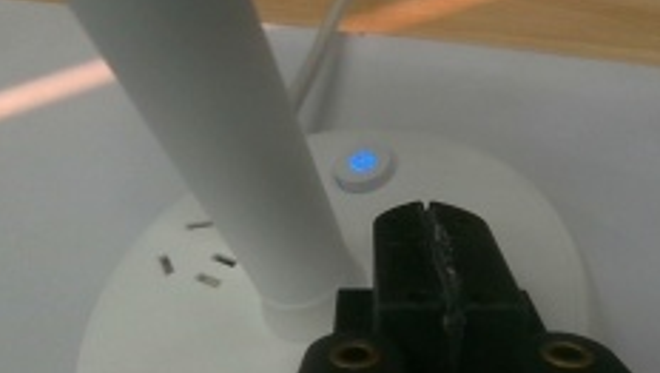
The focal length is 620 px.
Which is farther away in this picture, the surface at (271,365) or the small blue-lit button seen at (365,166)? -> the small blue-lit button seen at (365,166)
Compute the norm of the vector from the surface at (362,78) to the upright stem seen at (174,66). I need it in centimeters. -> around 16.8 cm
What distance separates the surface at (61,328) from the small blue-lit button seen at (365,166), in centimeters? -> around 10.9 cm
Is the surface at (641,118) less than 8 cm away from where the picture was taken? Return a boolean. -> false
